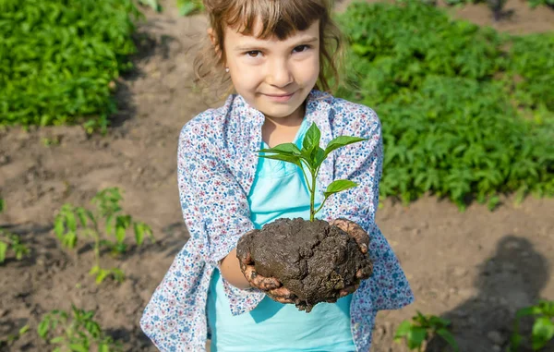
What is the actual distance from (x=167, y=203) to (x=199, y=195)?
244cm

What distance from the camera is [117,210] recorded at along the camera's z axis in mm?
3887

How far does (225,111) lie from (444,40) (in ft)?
13.5

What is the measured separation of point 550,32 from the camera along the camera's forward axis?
628 cm

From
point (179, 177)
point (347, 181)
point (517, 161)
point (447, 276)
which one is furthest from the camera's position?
point (517, 161)

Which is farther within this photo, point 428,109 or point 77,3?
point 77,3

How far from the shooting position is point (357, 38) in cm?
610

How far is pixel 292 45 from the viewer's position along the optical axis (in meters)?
2.12

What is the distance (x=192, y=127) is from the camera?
2281 mm

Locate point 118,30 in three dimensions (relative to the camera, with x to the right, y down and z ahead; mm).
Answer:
(-1333, -1220, 6020)

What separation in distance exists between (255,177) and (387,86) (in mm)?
3479

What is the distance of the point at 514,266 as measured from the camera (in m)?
4.12

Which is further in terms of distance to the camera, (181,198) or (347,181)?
(181,198)

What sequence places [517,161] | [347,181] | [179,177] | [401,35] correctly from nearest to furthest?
[347,181] → [179,177] → [517,161] → [401,35]

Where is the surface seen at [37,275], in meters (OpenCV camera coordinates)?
(-1.30, 0.54, 3.89)

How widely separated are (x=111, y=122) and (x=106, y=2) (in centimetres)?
143

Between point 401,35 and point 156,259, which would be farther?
point 401,35

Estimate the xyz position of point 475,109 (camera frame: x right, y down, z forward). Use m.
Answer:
(1.41, -0.47, 5.08)

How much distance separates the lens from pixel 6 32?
5887 mm

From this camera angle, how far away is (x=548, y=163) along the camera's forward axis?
4.79 metres

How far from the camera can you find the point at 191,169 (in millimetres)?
2250

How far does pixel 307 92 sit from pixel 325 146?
18 centimetres

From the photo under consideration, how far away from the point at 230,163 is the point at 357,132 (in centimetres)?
42
